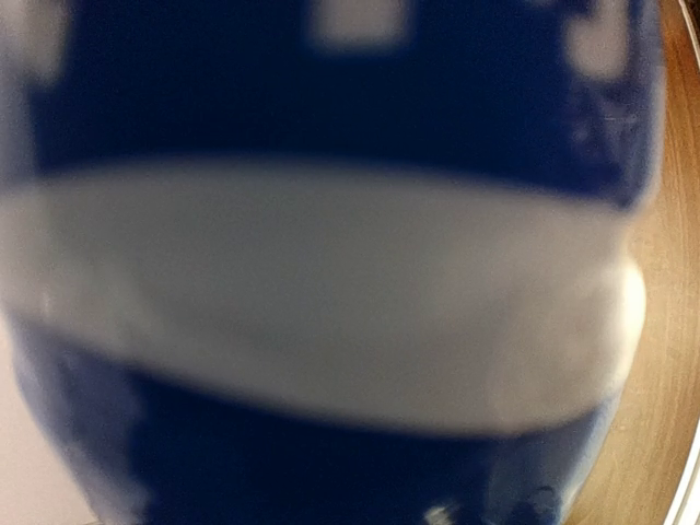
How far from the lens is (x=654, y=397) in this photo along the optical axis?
0.825 ft

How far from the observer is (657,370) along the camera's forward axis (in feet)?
0.839

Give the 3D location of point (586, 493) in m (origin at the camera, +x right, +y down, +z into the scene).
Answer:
(0.212, 0.204, 0.255)

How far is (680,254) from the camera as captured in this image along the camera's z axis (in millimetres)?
264

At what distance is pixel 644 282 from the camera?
0.905 ft

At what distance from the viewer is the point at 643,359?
0.264 m

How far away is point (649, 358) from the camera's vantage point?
262 millimetres

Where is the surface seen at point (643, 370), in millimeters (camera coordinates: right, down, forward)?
(262, 89, 261)

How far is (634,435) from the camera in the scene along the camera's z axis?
9.90 inches

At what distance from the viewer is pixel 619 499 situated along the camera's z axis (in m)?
0.241

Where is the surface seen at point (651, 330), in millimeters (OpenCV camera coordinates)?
(272, 53, 265)

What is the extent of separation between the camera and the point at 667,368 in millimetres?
252
